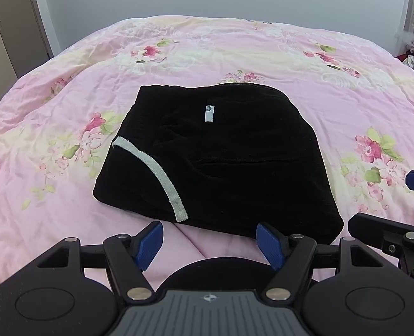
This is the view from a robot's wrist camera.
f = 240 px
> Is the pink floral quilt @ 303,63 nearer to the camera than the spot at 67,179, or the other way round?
The spot at 67,179
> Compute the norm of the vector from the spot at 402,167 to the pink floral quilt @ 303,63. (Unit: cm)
41cm
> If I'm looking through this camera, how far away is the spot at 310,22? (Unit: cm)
153cm
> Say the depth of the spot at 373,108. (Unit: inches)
18in
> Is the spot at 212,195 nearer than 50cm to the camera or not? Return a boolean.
True
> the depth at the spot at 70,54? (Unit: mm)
660mm
